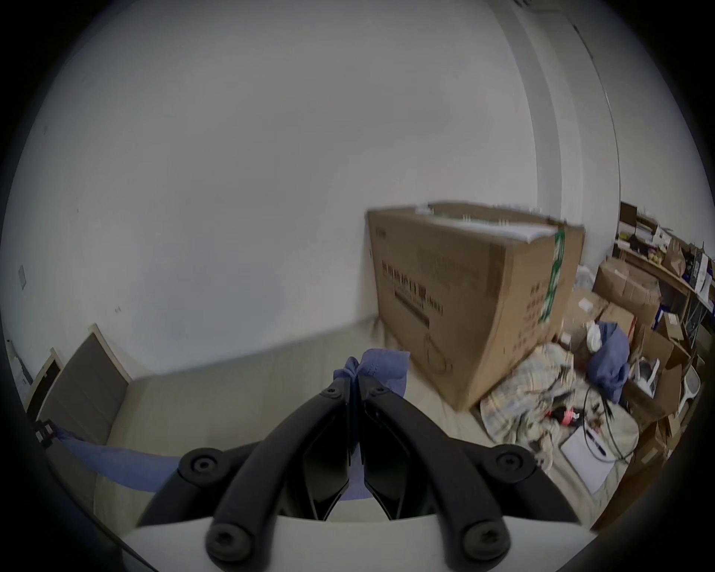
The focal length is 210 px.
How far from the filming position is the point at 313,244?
0.79 meters

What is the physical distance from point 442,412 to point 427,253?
0.45 meters

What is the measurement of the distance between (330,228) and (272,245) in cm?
23.1

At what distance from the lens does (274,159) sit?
2.010 feet

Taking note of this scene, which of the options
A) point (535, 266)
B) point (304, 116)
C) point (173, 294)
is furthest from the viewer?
point (173, 294)

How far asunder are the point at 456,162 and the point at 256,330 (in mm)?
1197

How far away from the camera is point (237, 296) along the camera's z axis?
757mm

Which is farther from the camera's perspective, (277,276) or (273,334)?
(273,334)

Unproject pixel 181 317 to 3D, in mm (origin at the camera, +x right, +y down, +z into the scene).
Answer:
(-757, 134, 696)

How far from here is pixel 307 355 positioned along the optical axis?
2.645ft

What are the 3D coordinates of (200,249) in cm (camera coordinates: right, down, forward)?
(-58.5, -13.9, 64.0)

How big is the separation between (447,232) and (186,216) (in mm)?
836

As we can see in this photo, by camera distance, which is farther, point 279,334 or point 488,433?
point 279,334

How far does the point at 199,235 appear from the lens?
62.1 cm

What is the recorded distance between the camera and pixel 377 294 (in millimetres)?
968

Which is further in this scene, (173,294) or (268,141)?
(173,294)

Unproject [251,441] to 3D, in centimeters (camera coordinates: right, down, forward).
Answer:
(-31.1, 45.6, 46.2)

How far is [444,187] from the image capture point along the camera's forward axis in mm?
861

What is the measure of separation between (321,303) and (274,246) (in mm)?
314

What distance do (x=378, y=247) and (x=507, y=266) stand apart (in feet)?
1.81

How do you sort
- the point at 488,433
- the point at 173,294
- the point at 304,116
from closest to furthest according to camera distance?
the point at 488,433
the point at 304,116
the point at 173,294

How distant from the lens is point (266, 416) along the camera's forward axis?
551 millimetres

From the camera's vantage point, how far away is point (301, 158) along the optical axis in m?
0.64
